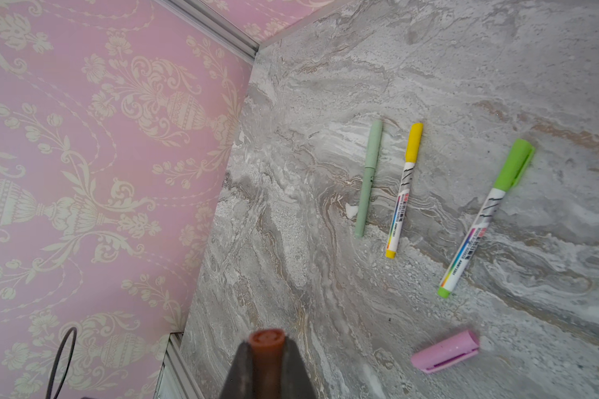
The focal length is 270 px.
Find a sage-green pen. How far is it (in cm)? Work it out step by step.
Position in the image: (373, 141)
Endpoints: (358, 237), (378, 120)
Size in pixels = √((378 - 358)² + (237 - 120)²) = 119 px
True size ≈ 13.8 cm
Depth = focal length · true size / size in pixels = 270 · 13.8 / 119 = 31.3 cm
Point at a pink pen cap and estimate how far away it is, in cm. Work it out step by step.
Position in the image: (460, 346)
Endpoints: (416, 367), (478, 339)
Size in pixels = √((478 - 416)² + (367 - 339)²) = 68 px
True size ≈ 5.7 cm
Depth = focal length · true size / size in pixels = 270 · 5.7 / 68 = 22.6 cm
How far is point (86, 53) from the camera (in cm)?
53.3
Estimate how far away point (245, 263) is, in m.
0.513
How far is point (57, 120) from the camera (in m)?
0.522
